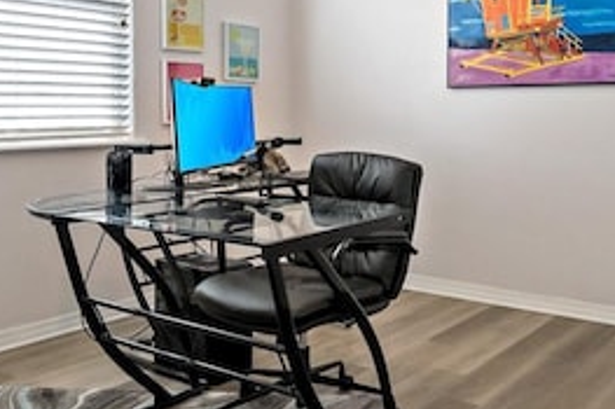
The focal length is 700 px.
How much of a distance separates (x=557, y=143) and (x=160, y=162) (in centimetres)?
217

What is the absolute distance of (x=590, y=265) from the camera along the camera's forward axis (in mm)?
3547

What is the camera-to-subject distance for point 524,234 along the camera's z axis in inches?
149

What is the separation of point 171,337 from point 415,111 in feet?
6.36

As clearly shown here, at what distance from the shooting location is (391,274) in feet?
8.20

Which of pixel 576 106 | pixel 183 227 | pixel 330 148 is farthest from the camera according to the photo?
pixel 330 148

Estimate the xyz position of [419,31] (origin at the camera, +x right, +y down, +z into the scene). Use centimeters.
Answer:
(68, -105, 407)

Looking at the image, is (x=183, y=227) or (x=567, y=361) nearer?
(x=183, y=227)

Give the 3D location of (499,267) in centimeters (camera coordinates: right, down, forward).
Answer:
(108, 34, 391)

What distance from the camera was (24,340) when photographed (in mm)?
3566

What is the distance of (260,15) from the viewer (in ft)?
14.7

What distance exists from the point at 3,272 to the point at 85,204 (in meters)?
1.23

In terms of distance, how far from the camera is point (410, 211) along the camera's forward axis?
101 inches

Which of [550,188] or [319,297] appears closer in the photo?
[319,297]

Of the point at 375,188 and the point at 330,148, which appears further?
the point at 330,148

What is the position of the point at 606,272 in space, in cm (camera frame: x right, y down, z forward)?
(153, 34, 349)

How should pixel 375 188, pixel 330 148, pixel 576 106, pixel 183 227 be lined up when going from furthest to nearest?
pixel 330 148 → pixel 576 106 → pixel 375 188 → pixel 183 227

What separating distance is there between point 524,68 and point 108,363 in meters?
2.46

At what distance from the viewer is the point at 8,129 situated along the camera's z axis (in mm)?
3454

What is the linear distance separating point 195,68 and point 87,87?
635 mm

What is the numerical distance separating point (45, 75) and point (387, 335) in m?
2.09

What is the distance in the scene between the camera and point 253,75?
4.48 m

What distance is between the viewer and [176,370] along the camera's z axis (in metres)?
3.00
